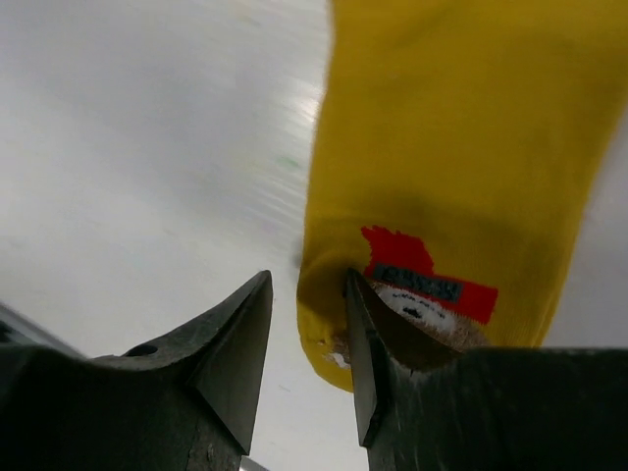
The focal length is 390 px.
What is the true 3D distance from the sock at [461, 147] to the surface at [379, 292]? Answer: About 5.5 cm apart.
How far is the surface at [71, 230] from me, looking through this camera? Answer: Estimated at 22.4 cm.
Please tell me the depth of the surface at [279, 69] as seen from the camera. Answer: 12.7 cm.
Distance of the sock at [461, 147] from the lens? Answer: Roughly 11.1 cm.
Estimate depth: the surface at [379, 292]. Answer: About 13.4 cm.
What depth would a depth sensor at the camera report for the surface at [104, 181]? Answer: I'd estimate 19.1 cm.
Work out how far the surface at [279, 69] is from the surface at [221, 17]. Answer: That's roughly 2.6 cm.
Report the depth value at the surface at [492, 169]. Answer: I'd say 11.0 cm.
